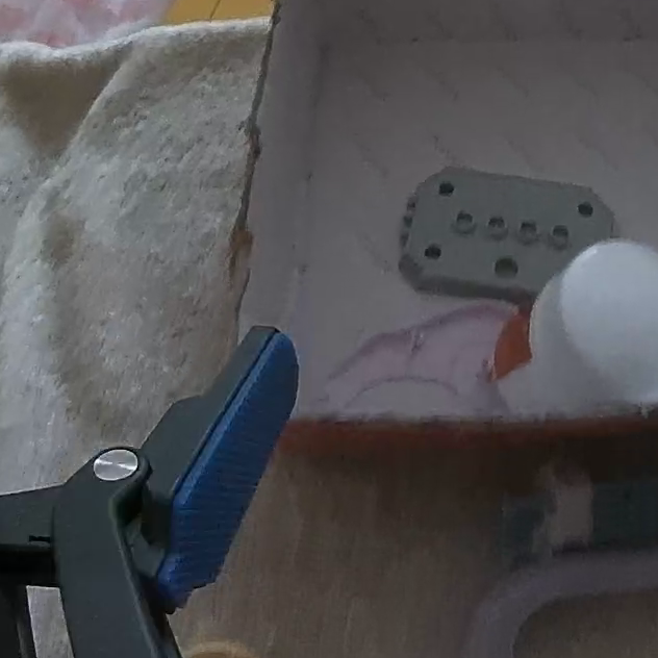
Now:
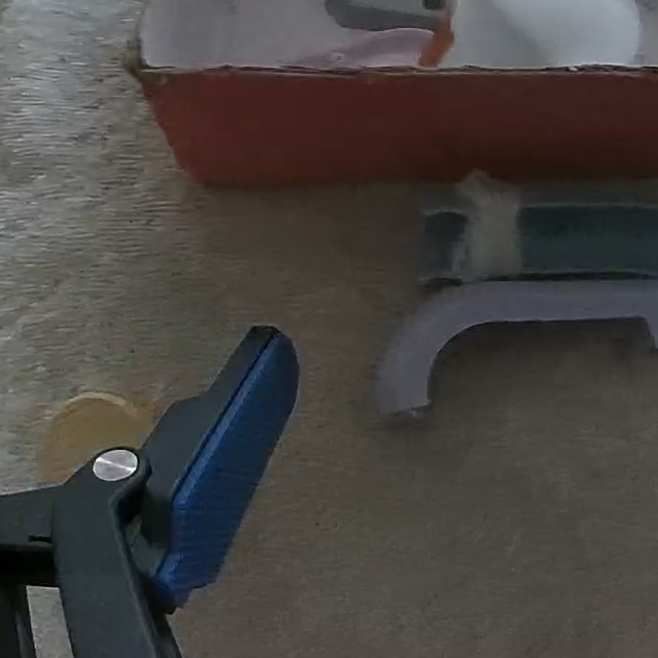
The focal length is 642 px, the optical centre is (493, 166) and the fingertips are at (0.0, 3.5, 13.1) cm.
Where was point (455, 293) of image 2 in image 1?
[534, 569]
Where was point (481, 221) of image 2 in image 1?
[557, 509]
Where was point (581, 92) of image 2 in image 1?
[650, 423]
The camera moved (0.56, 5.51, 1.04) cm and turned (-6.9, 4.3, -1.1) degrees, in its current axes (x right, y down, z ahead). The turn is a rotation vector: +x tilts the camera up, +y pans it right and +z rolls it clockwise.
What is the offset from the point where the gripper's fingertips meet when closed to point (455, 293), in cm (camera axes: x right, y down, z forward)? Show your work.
Same point in image 1: (534, 569)
Lens distortion: too large to triangulate
Estimated depth ≈ 13.4 cm
Right of the camera = (x - centre x) · depth / focal length = (455 - 493) · 13.4 / 642 = -0.8 cm
Down from the camera = (y - centre y) · depth / focal length = (293 - 166) · 13.4 / 642 = 2.7 cm
From the fingertips = (right, down, depth) - fingertips = (-0.8, 2.7, 13.4) - (0.0, 3.5, 13.1) = (-0.8, -0.8, 0.3) cm
Between the fingers? maybe
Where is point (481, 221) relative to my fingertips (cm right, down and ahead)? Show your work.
Same point in image 1: (557, 509)
Lens distortion: too large to triangulate
Estimated depth ≈ 14.0 cm
Right of the camera = (x - centre x) · depth / focal length = (481 - 493) · 14.0 / 642 = -0.3 cm
Down from the camera = (y - centre y) · depth / focal length = (221 - 166) · 14.0 / 642 = 1.2 cm
From the fingertips = (right, down, depth) - fingertips = (-0.3, 1.2, 14.0) - (0.0, 3.5, 13.1) = (-0.3, -2.3, 0.9) cm
Between the fingers? no
